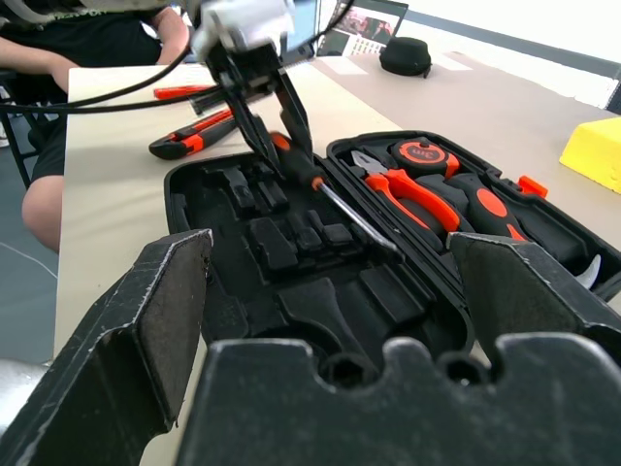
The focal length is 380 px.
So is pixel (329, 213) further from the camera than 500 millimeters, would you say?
No.
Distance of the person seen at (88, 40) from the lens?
Estimated at 989 millimeters.
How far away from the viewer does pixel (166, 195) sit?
289 millimeters.
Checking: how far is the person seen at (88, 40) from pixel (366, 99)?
approx 832 millimeters
